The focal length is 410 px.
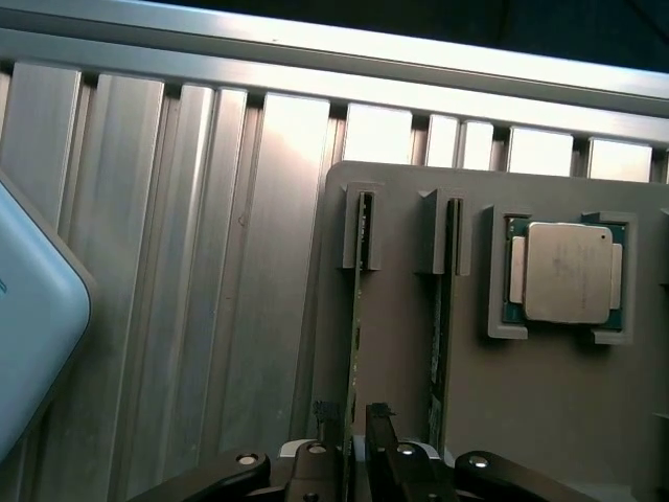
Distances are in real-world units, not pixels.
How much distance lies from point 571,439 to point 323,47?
0.220 meters

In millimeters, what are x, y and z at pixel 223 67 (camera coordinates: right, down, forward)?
(-54, -91, 198)

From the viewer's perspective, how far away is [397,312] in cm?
18.8

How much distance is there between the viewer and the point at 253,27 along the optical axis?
19.9 centimetres

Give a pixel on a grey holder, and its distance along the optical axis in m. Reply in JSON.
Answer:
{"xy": [402, 356], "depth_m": 0.188}

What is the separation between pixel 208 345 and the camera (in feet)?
0.636

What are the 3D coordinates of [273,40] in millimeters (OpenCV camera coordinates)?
(-29, -105, 199)

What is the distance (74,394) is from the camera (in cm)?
19.0

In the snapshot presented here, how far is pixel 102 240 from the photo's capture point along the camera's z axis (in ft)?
0.636

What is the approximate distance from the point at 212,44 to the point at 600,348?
0.771 ft

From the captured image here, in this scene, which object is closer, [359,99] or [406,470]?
[406,470]

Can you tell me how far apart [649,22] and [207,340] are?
1.511m

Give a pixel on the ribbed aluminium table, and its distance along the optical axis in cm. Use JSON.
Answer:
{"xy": [209, 261], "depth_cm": 19.6}

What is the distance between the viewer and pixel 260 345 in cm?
19.4

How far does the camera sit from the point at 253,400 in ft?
0.630

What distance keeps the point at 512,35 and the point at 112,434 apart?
1305 millimetres

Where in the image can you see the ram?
[356, 314]

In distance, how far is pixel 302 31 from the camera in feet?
0.653
